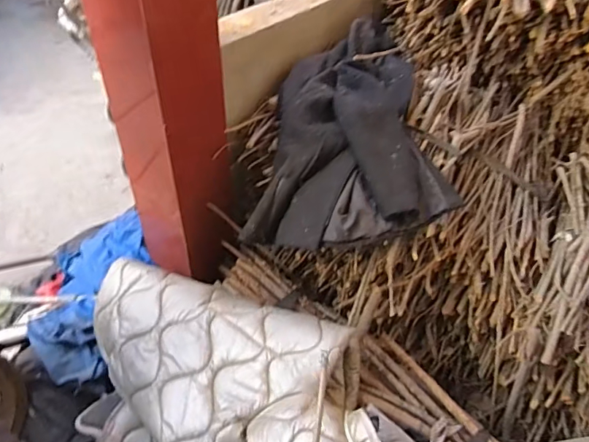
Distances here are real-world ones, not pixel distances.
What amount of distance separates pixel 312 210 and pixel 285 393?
1.346 ft

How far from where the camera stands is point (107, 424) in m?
1.089

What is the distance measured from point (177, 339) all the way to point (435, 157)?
2.707 ft

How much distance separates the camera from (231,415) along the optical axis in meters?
0.929

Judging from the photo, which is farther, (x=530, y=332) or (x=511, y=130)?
(x=511, y=130)

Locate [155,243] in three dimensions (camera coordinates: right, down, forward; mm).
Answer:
(-441, 72, 1470)

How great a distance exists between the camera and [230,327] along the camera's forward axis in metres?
1.069

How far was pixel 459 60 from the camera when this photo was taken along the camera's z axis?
1.552 metres

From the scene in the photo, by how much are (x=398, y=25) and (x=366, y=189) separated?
96.3cm

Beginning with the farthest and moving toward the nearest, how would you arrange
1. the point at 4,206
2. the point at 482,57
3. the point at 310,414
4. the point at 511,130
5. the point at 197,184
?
the point at 4,206
the point at 482,57
the point at 511,130
the point at 197,184
the point at 310,414

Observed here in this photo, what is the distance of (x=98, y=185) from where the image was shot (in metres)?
2.274

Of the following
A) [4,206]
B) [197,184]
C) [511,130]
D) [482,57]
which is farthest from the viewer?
[4,206]

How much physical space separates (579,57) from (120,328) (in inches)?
63.79

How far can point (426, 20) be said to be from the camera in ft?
5.210

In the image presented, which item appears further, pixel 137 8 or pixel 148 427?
pixel 148 427

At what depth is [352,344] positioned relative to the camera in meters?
1.025

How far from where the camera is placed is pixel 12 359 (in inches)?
55.57

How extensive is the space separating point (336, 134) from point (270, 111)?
0.999ft

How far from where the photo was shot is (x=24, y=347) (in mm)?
1455

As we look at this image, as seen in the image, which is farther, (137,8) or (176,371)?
(176,371)

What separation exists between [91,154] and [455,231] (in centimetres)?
208.3

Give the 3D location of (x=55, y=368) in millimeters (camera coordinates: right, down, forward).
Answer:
(-700, 433, 1389)

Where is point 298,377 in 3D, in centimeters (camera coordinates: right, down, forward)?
(1.0, 32.4, 94.1)
